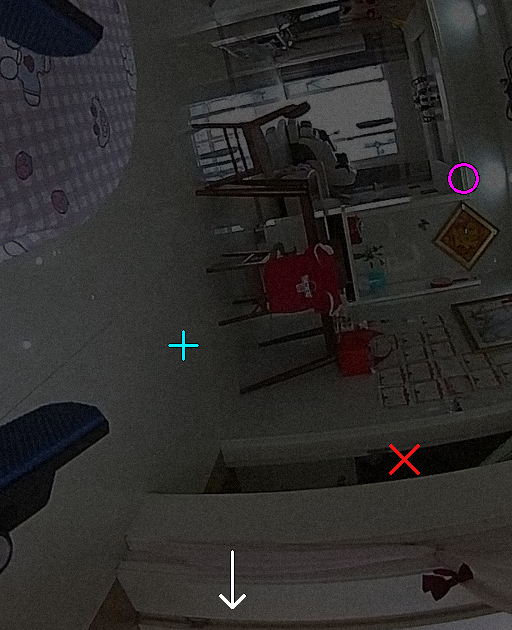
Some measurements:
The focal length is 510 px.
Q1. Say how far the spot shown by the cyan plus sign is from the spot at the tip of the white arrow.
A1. 1.41 m

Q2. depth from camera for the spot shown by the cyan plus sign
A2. 2.69 m

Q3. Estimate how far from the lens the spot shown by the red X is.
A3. 2.87 m

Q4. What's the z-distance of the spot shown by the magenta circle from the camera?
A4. 4.46 m

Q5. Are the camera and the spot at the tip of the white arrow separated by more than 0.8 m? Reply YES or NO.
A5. YES

